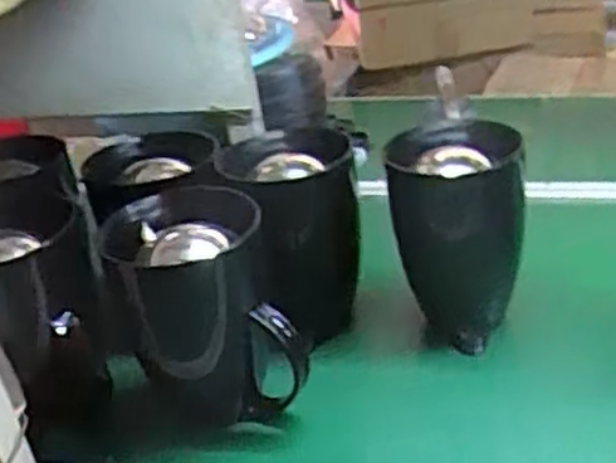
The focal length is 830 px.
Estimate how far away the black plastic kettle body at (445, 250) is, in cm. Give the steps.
Endpoints: (461, 119), (461, 352)
Actual size ≈ 22.4 cm
Size in the image = 352 − 119 = 233 px
Distance from the camera = focal length × actual size ÷ size in the image = 830 × 22.4 ÷ 233 = 79.8 cm
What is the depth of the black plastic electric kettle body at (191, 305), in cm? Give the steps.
Endpoints: (157, 192), (236, 423)
Actual size ≈ 20.9 cm
Size in the image = √((236 − 157)² + (423 − 192)²) = 244 px
Distance from the camera = focal length × actual size ÷ size in the image = 830 × 20.9 ÷ 244 = 71.1 cm
